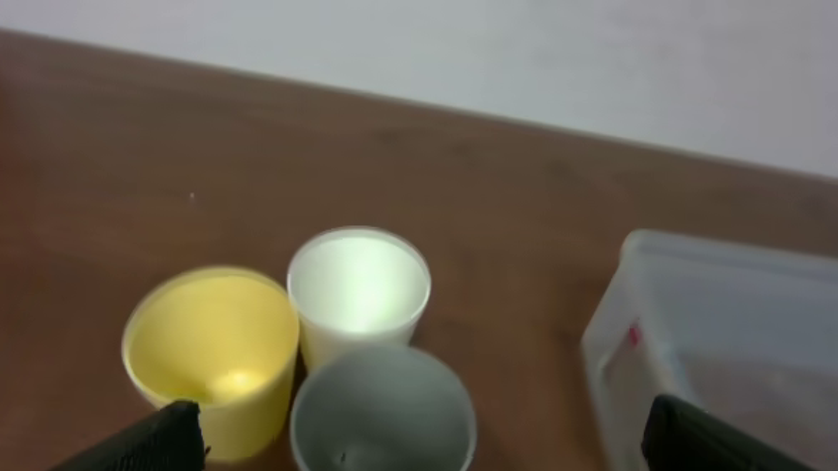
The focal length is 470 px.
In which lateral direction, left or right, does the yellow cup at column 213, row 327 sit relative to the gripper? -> left
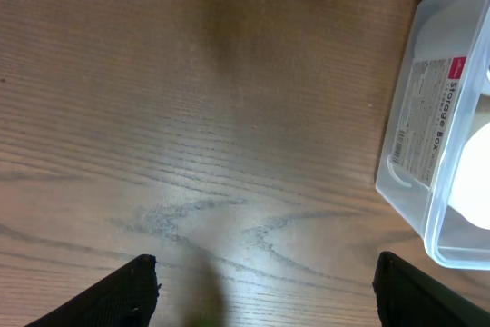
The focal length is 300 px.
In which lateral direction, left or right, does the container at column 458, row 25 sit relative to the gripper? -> right
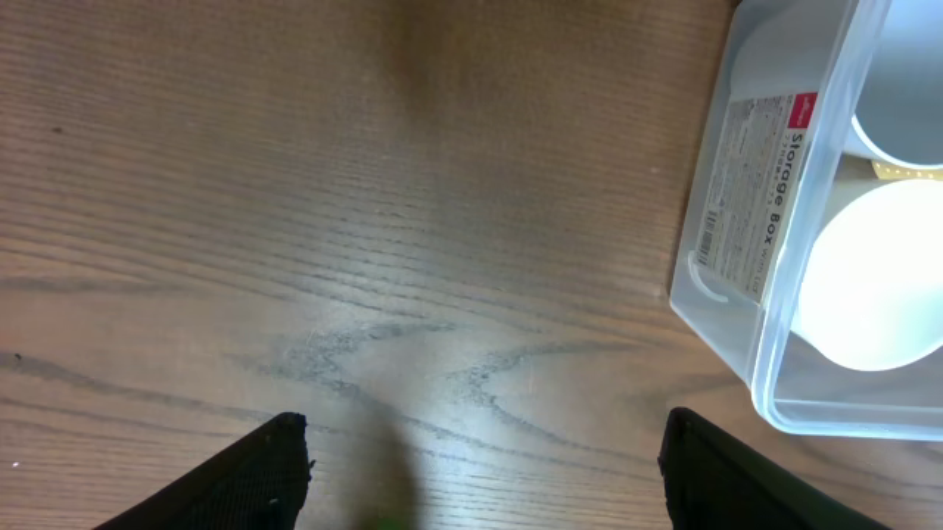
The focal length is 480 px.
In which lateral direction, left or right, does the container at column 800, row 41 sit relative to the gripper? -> right
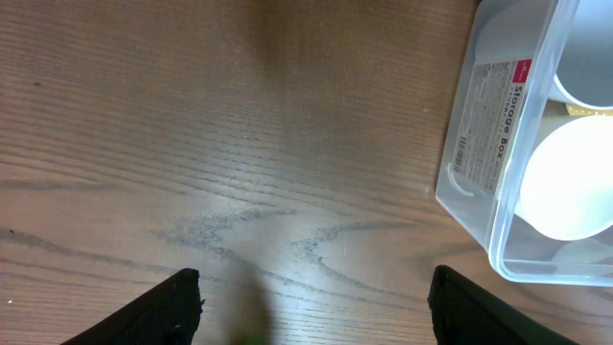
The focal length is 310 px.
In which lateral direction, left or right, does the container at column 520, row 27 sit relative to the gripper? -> right
